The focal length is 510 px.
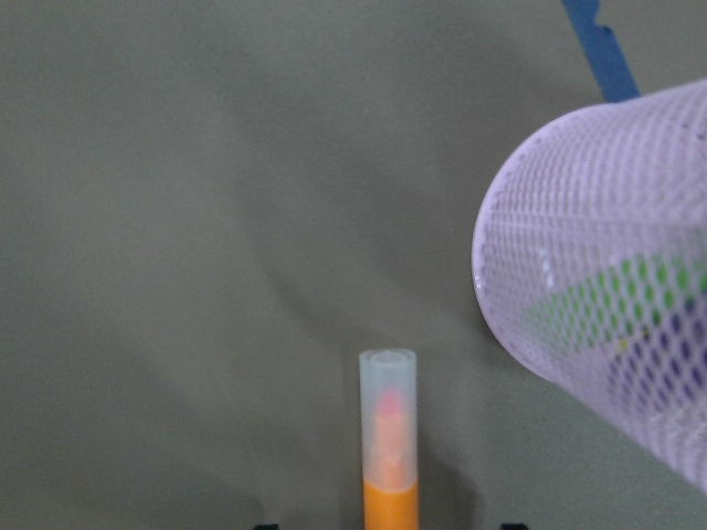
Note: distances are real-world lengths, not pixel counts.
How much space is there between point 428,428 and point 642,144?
9.8 cm

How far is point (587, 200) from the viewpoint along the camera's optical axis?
0.319 ft

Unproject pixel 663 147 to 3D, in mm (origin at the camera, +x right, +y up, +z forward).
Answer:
(51, 20, 84)

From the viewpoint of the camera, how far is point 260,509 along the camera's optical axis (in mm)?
150

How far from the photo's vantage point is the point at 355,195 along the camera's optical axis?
0.464 feet

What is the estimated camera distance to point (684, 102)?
3.54 inches

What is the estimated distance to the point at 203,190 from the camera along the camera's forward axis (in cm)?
13.7

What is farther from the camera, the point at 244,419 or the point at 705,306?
the point at 244,419

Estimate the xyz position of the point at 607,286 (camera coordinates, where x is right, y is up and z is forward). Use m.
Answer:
(0.044, -0.003, 0.089)

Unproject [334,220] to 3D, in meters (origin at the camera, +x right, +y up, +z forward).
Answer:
(-0.005, 0.013, 0.142)

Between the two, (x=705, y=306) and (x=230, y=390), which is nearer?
(x=705, y=306)

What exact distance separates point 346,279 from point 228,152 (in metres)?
0.047

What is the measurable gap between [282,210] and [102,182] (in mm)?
47

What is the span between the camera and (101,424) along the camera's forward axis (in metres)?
0.143

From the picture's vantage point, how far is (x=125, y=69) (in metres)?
0.131

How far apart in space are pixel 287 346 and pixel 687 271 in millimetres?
100

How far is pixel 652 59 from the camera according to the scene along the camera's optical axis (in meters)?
0.145

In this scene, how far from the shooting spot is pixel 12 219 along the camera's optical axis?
0.133 m

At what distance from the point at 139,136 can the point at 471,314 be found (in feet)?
0.338

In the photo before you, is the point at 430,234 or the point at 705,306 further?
the point at 430,234

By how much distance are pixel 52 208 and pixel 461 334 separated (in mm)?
117
